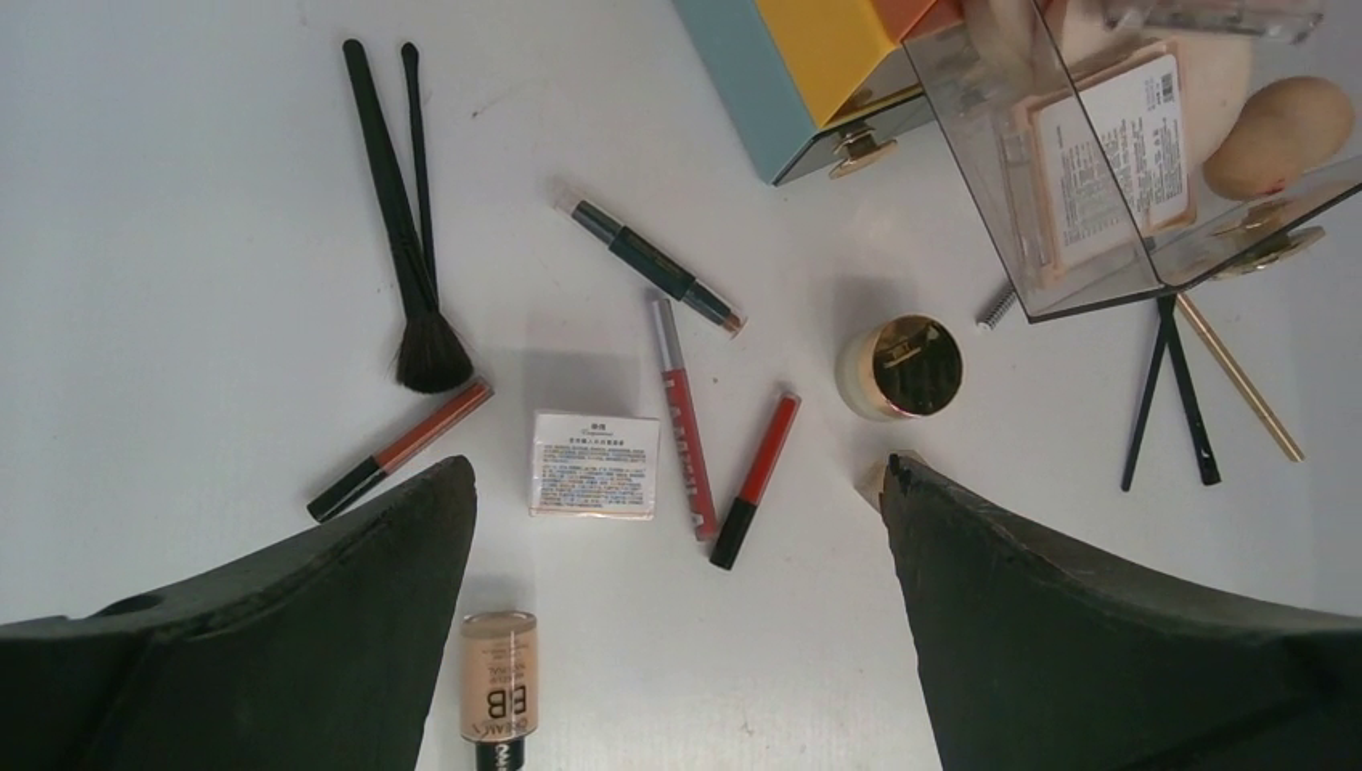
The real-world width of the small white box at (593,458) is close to 5.6 cm.
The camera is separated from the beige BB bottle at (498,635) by 32.3 cm.
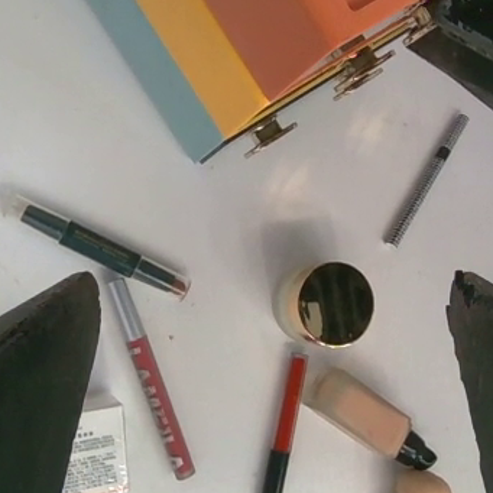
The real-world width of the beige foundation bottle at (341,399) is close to 3.3 cm.
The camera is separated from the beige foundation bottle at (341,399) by 41.3 cm.
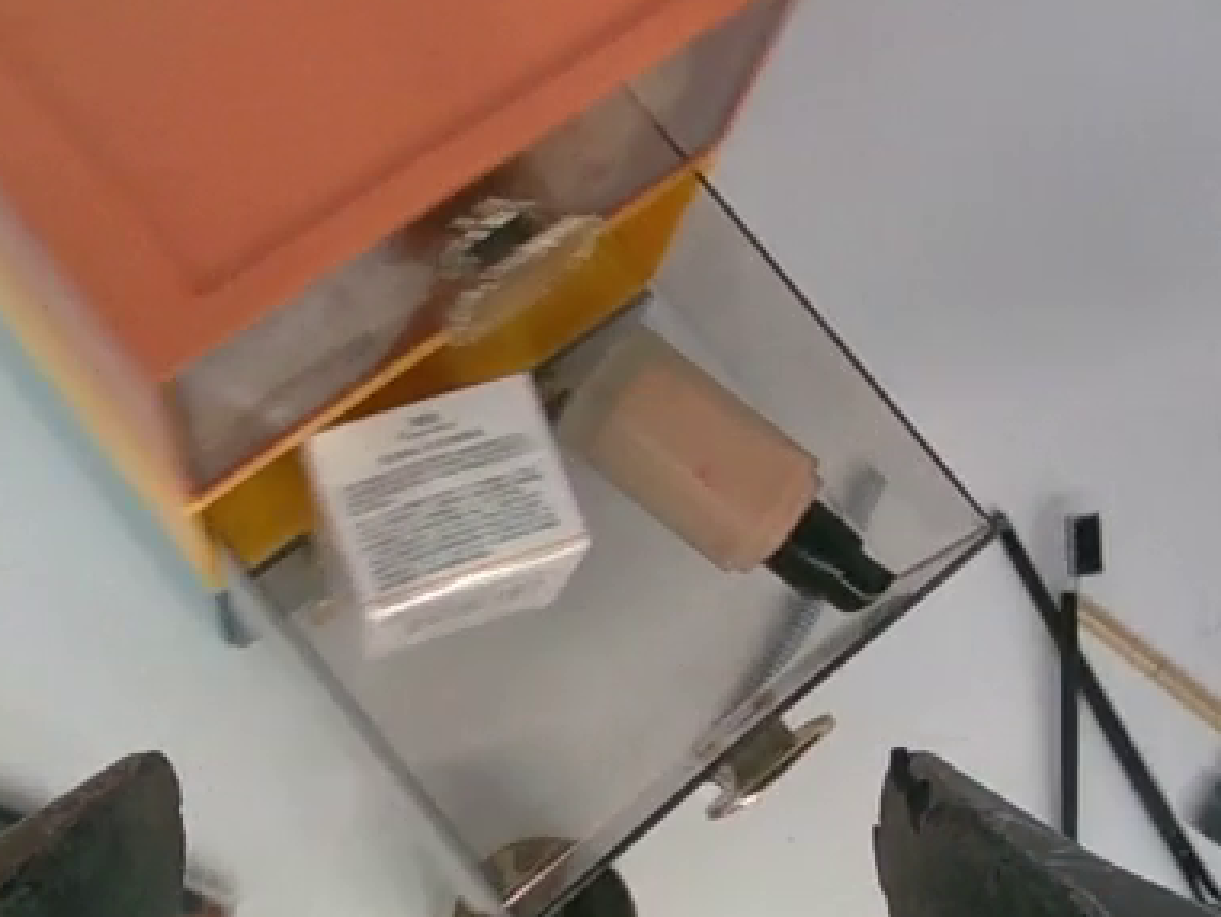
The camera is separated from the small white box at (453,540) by 32.5 cm.
